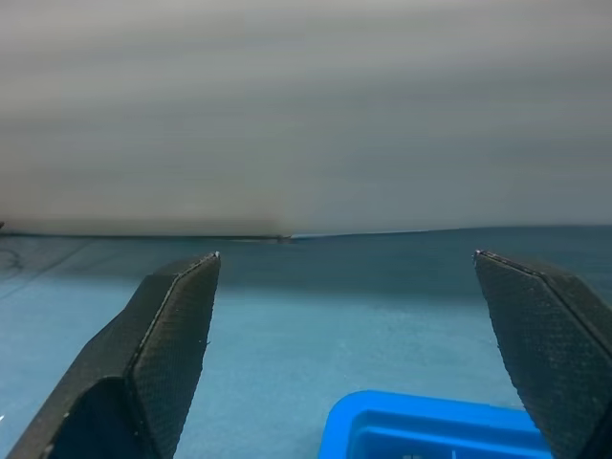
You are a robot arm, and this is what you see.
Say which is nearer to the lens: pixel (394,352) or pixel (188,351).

pixel (188,351)

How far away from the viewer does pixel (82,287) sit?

0.514 meters

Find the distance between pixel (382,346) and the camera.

0.338 meters

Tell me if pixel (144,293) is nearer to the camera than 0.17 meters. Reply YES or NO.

YES

